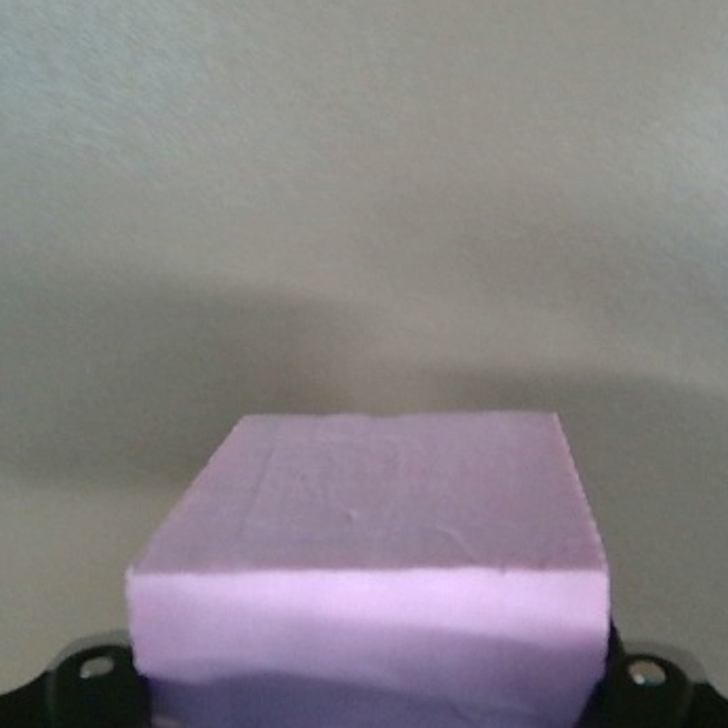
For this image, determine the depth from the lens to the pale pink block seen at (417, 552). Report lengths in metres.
0.111 m
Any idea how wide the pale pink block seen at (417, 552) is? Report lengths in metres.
0.063 m
